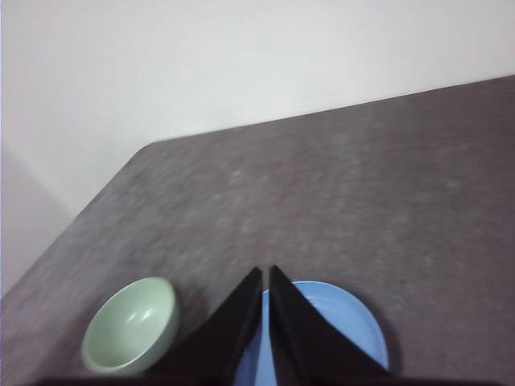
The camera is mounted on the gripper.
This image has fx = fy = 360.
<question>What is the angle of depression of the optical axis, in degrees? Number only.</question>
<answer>35</answer>
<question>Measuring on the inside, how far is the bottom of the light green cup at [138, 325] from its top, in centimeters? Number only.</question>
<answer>5.0</answer>
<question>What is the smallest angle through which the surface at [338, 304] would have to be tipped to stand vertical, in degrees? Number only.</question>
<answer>47</answer>
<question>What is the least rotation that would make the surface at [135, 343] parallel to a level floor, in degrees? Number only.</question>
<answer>4</answer>
